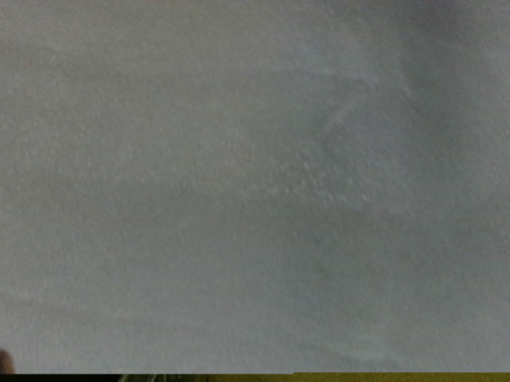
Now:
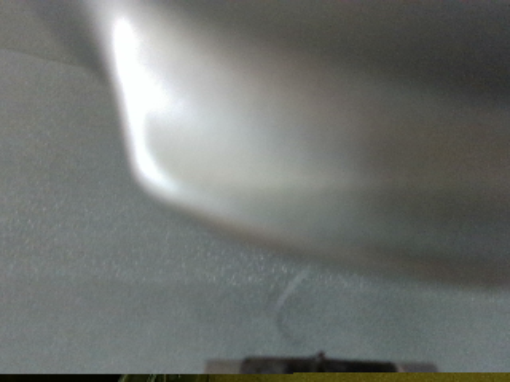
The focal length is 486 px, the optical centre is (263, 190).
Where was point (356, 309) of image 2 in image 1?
[397, 144]
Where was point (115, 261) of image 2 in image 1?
[174, 90]
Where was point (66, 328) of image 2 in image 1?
[131, 141]
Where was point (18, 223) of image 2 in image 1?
[85, 52]
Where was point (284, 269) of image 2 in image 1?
[331, 106]
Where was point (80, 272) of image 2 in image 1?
[142, 97]
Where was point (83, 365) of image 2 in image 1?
[147, 171]
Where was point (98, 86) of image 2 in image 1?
out of view
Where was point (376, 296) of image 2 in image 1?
[417, 136]
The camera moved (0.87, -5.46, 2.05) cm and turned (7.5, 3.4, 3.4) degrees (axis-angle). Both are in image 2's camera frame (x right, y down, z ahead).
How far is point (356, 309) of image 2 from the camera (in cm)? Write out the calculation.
In image 1: (397, 144)
Lens distortion: small
Without the rotation = (397, 144) rotated by (-7.5, -3.4, -3.4) degrees = (365, 201)
Shift in y = 201 - 309 = -108 px
Pixels from centre = 201 - 190 = 11 px
Depth = (focal length · move down - pixels from centre · move ahead) / shift = (486 · (-5.46) - 11 · 2.05) / (-108) = (-2653.56 - 22.55) / (-108) = -2676.11 / (-108) = 24.8 cm
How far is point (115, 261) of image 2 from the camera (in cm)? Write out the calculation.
In image 1: (174, 90)
Lens distortion: small
Without the rotation = (174, 90) rotated by (-7.5, -3.4, -3.4) degrees = (142, 160)
Shift in y = 160 - 261 = -101 px
Pixels from centre = 160 - 190 = -30 px
Depth = (focal length · move down - pixels from centre · move ahead) / shift = (486 · (-5.46) - (-30) · 2.05) / (-101) = (-2653.56 - (-61.5)) / (-101) = -2592.06 / (-101) = 25.7 cm
